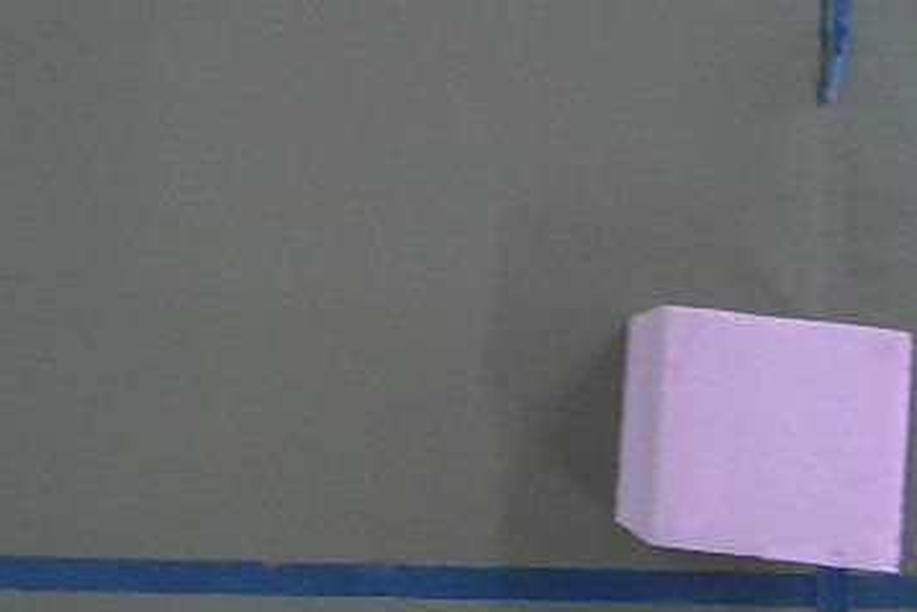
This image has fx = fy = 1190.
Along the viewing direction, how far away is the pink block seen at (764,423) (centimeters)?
29.6
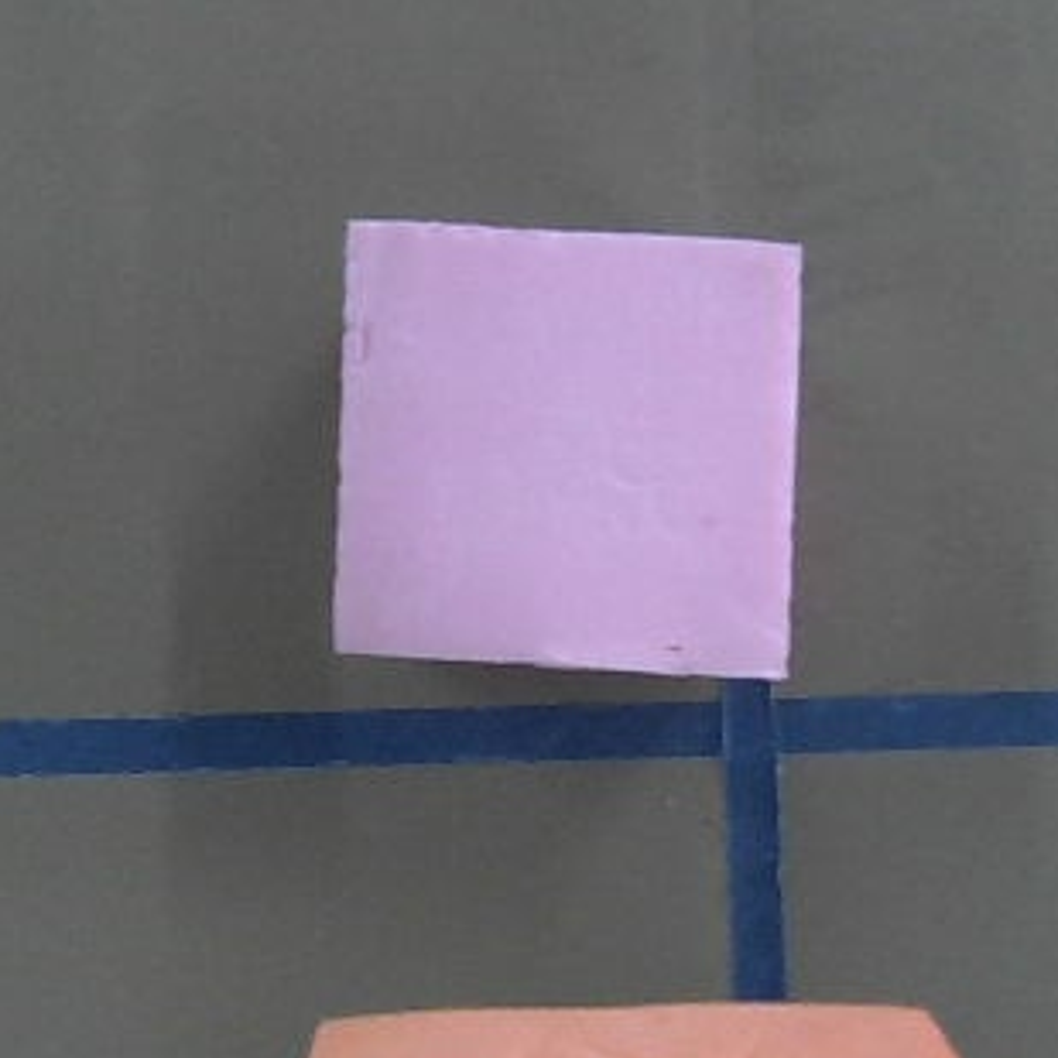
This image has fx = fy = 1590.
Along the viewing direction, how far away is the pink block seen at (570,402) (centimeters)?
21.6
